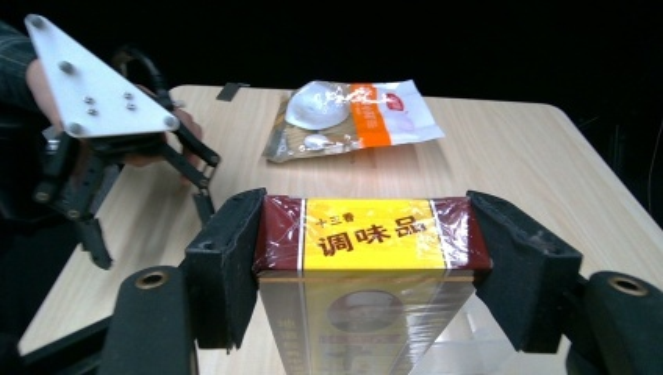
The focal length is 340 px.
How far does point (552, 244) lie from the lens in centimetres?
6.7

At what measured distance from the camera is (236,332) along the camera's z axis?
0.071 meters

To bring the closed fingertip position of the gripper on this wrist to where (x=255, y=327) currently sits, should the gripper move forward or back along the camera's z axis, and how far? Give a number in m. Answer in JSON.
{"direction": "forward", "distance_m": 0.159}

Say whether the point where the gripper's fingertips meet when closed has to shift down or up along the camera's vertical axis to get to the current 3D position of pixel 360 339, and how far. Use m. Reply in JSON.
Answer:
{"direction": "down", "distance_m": 0.042}

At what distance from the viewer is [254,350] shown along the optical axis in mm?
259

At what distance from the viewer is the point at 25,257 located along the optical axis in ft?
1.198

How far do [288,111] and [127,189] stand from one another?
20.4 centimetres

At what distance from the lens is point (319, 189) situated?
14.95 inches

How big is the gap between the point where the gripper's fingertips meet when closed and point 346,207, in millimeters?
28

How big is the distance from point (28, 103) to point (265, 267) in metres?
0.358

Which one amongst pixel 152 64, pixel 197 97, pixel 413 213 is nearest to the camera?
pixel 413 213

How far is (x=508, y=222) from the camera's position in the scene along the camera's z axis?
76 mm

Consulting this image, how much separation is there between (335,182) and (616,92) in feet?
3.808

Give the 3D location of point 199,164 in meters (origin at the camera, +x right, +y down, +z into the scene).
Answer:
(-0.116, -0.020, 0.299)

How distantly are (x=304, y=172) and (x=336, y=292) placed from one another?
320 millimetres

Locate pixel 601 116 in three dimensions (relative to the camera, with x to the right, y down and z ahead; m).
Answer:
(0.901, -0.237, 1.125)

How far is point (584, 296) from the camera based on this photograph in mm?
63

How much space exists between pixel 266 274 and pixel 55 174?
24.7 cm

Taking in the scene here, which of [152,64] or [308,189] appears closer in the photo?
[152,64]

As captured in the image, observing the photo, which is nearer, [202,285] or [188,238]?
[202,285]

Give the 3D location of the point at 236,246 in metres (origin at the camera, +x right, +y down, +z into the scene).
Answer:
(-0.019, 0.012, 0.068)

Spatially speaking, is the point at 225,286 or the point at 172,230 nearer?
the point at 225,286

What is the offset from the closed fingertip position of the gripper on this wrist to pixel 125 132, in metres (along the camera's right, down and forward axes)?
(-0.139, -0.042, 0.101)

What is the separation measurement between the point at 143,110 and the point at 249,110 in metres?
0.262

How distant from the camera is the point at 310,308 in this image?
3.43 inches

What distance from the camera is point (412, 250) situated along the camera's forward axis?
7.7cm

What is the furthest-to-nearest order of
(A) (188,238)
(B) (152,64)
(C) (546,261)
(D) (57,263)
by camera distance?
(D) (57,263)
(A) (188,238)
(B) (152,64)
(C) (546,261)
